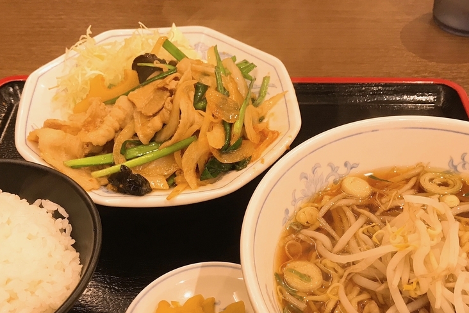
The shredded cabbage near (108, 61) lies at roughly 48.7 cm from the camera.
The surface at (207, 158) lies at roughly 41.6 cm from the camera.
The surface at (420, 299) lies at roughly 30.5 cm from the camera.
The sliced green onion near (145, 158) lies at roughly 41.6 cm from the camera.
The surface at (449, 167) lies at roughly 35.3 cm from the camera.
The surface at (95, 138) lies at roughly 42.4 cm from the camera.
